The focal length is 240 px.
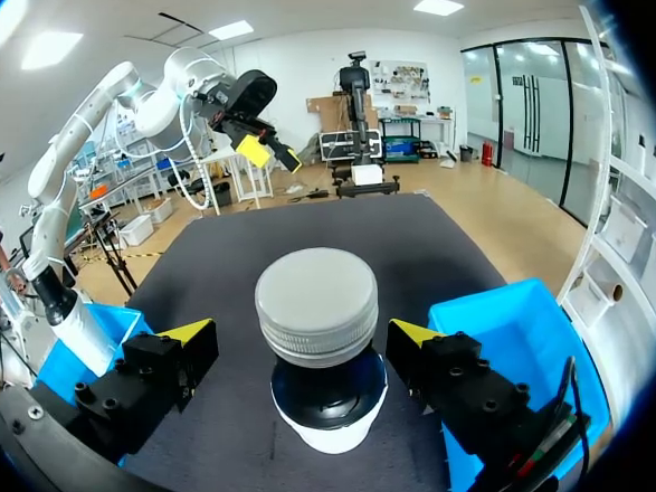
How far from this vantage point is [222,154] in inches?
78.19

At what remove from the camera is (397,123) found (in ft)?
11.884

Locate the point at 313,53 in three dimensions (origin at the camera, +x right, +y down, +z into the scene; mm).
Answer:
(-181, -3270, 3020)

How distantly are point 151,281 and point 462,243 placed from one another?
0.631m

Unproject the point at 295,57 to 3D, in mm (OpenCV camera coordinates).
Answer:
(-487, -3192, 3039)

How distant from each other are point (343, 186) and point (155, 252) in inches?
82.56

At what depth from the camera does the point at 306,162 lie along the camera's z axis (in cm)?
386.5

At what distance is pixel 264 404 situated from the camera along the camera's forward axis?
0.202 m

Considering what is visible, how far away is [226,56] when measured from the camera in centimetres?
288.5

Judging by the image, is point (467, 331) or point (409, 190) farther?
point (409, 190)

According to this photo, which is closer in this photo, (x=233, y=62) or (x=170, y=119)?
(x=170, y=119)

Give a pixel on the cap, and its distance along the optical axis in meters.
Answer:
[316,304], 0.063 meters

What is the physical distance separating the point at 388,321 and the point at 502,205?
270.4 cm

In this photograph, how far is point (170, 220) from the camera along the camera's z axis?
256.5 cm

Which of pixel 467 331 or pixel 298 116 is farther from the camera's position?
pixel 298 116

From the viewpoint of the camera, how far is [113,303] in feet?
4.373

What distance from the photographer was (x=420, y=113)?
12.096 ft

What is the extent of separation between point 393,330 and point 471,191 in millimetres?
2995
